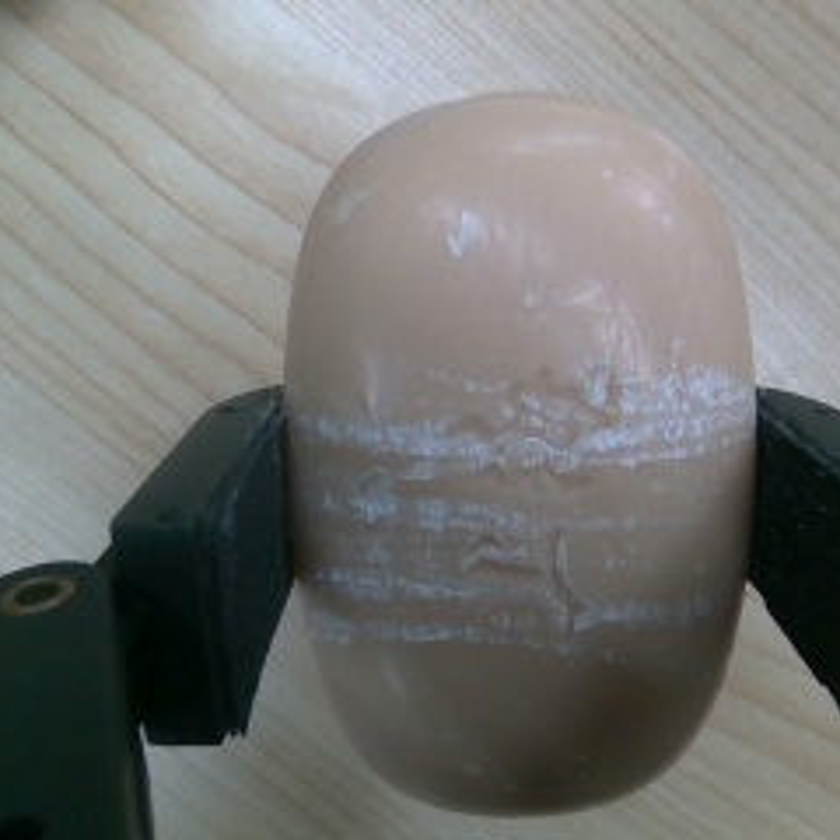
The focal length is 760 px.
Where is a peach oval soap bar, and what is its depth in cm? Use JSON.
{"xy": [519, 376], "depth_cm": 7.1}
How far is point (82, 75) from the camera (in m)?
0.136
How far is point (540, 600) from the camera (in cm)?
7.5
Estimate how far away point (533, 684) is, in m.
0.077
